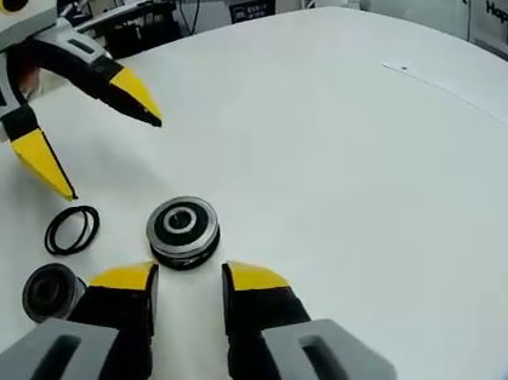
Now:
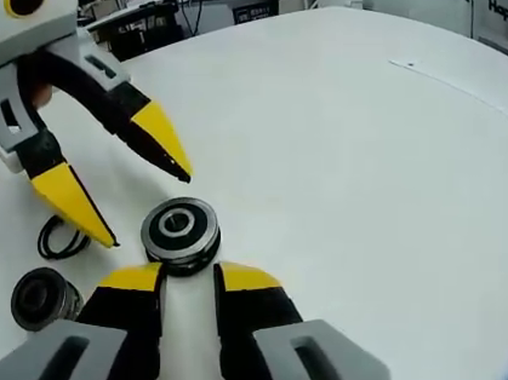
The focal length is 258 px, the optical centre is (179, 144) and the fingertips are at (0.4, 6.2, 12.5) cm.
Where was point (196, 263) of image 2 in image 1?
[197, 258]
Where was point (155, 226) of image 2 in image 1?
[160, 224]
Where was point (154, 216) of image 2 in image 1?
[159, 213]
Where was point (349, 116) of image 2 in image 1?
[342, 119]
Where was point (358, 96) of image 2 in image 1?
[351, 99]
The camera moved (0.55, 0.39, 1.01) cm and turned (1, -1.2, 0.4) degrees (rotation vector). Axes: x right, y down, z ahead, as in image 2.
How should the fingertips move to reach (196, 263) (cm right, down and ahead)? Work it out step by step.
Same point in image 1: (197, 258)
Lens distortion: small
Corrected for the turn = (197, 258) rotated by (-1, 1.2, -0.4) degrees = (203, 263)
Parallax in x = 203 − 196 = 7 px, too small to triangulate
Estimated depth ≈ 12.0 cm
Right of the camera ≈ 0.8 cm
Down from the camera ≈ 6.0 cm
Offset = (right, down, depth) − fingertips = (0.8, 6.0, 12.0) − (0.4, 6.2, 12.5) = (0.4, -0.2, -0.5) cm
If I closed now, would that point be between the fingertips? yes
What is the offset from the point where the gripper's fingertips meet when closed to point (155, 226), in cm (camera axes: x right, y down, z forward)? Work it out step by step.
Same point in image 1: (160, 224)
Lens distortion: small
Corrected for the turn = (160, 224) rotated by (-1, 1.2, -0.4) degrees = (166, 229)
Parallax in x = 166 − 155 = 11 px
Pixels from centre = 166 − 179 = -13 px
Depth = (focal length × move right − pixels from centre × move ahead) / parallax = (258 × 0.55 − (-13) × 1.01) / 11 = (141.9 − (-13.13)) / 11 = 155.03 / 11 = 14.1 cm
Right of the camera ≈ -1.4 cm
Down from the camera ≈ 4.7 cm
Offset = (right, down, depth) − fingertips = (-1.4, 4.7, 14.1) − (0.4, 6.2, 12.5) = (-1.8, -1.5, 1.6) cm
If I closed now, would that point be between the fingertips? no
